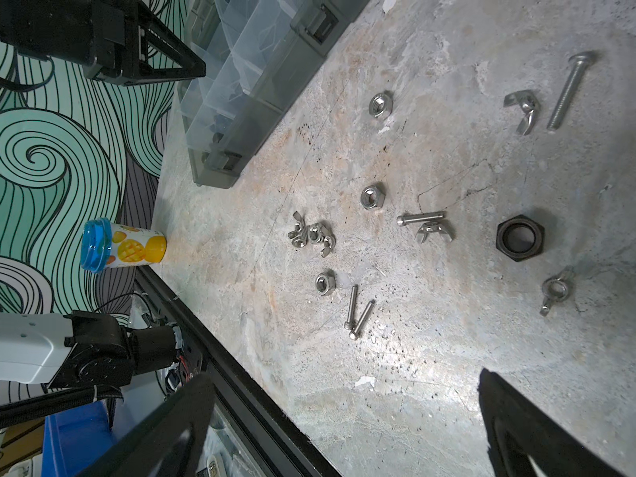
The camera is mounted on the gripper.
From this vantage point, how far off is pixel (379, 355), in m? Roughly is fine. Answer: 0.22 metres
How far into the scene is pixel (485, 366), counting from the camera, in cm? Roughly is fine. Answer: 17 centimetres
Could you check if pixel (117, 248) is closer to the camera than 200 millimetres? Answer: no
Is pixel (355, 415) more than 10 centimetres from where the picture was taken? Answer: yes
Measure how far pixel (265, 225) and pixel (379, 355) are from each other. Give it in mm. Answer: 203 millimetres
